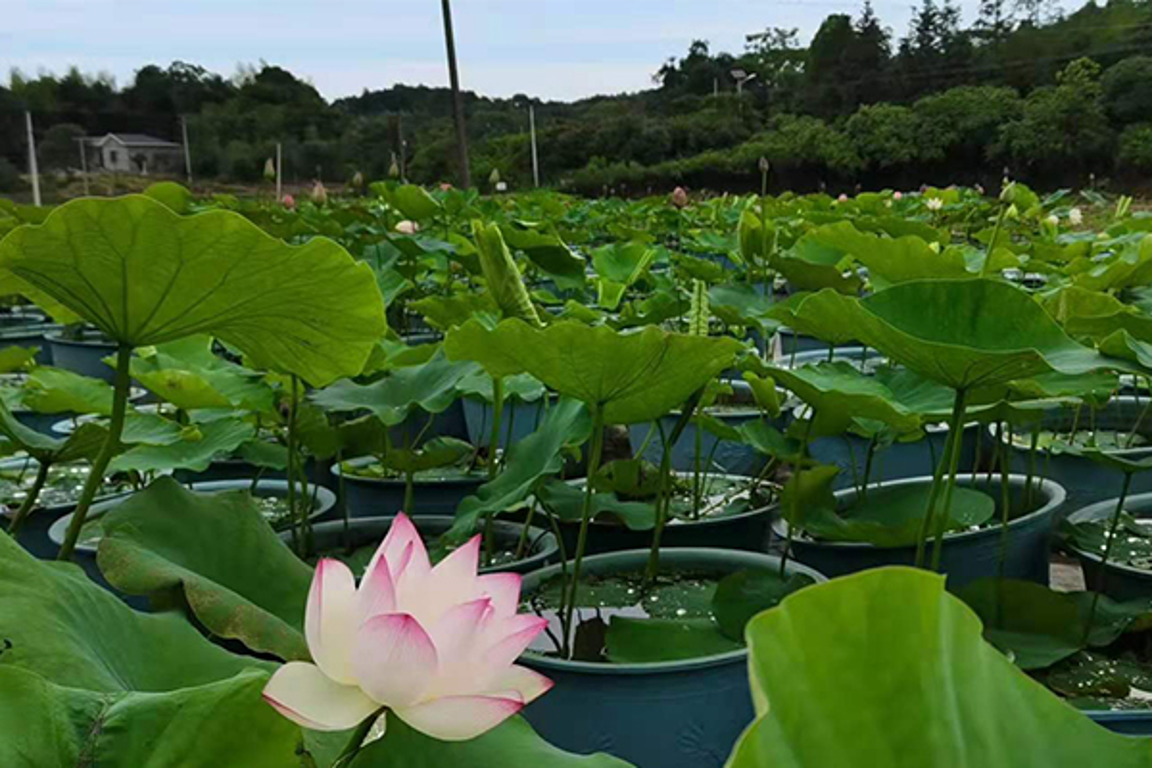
Between the green lotus leaf at (960,333) and the pot rim at (638,559), which object is physically bigger?
The pot rim
Give me the range from the camera to the pot rim at (638,559). Measure in cm. Round it. Don't use digits.
Three hundred centimetres
